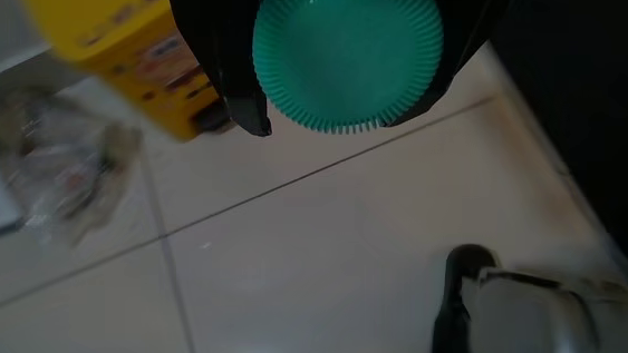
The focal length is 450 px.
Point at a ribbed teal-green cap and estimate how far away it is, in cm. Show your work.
Location: (348, 29)
Opposite edges: (254, 32), (442, 32)
Apparent size = 442 - 254 = 188 px
Real size ≈ 2.8 cm
Distance = focal length × real size / apparent size = 450 × 2.8 / 188 = 6.7 cm
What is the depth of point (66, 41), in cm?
39.4
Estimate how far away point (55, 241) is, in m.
0.636
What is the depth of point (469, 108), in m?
0.611
